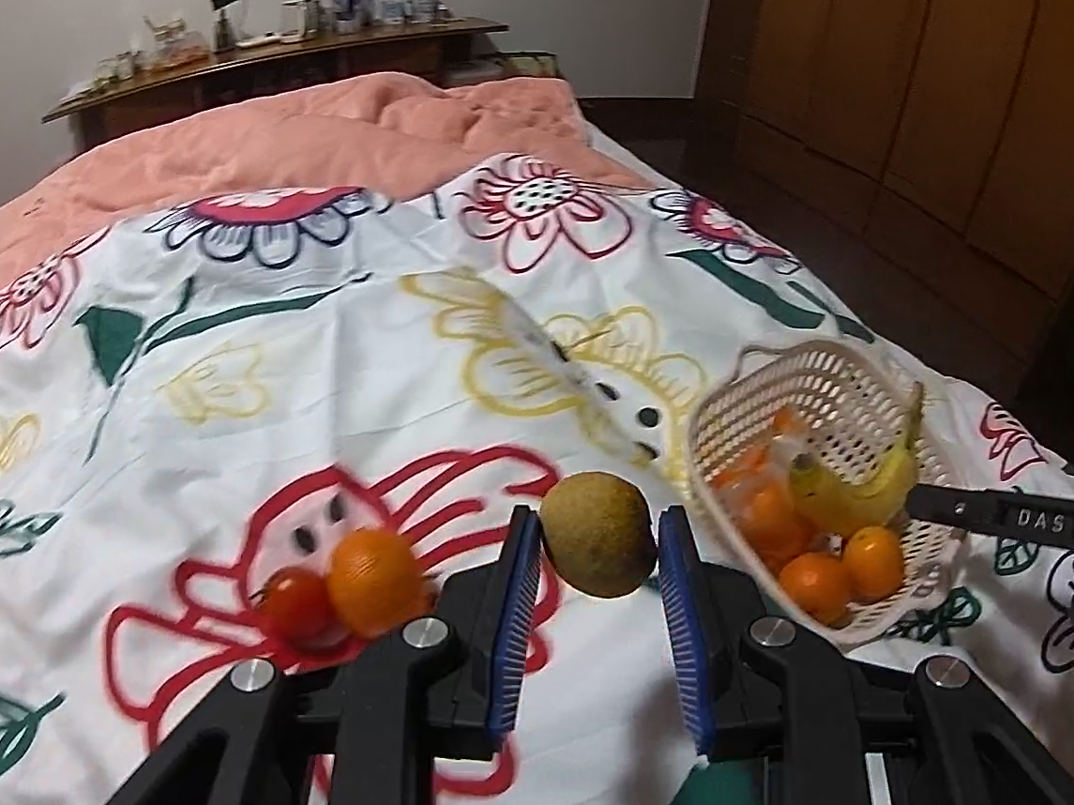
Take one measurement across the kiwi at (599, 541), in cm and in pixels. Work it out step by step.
Real size ≈ 2.9 cm
Endpoints: (585, 472), (612, 598)
Size in pixels = sqrt((612 - 585)^2 + (598 - 472)^2) = 129 px
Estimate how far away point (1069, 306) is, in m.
1.258
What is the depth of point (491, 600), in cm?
8.6
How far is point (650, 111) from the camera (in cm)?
321.6
